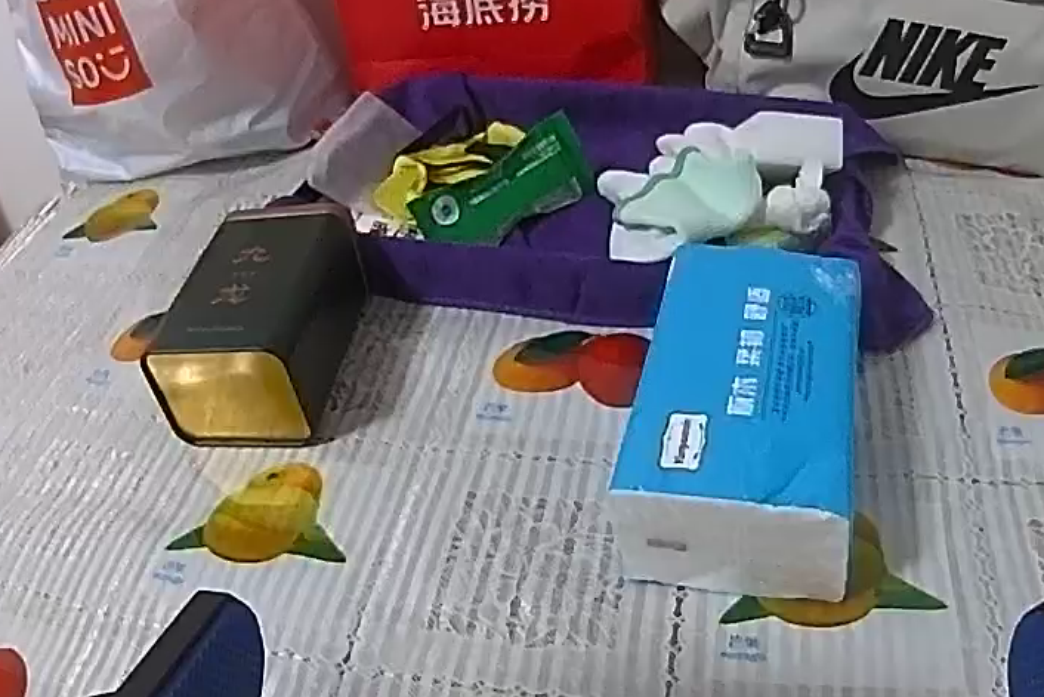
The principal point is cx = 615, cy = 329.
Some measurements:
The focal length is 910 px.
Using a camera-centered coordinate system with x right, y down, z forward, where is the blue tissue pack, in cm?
(3.6, 4.0, 32.3)

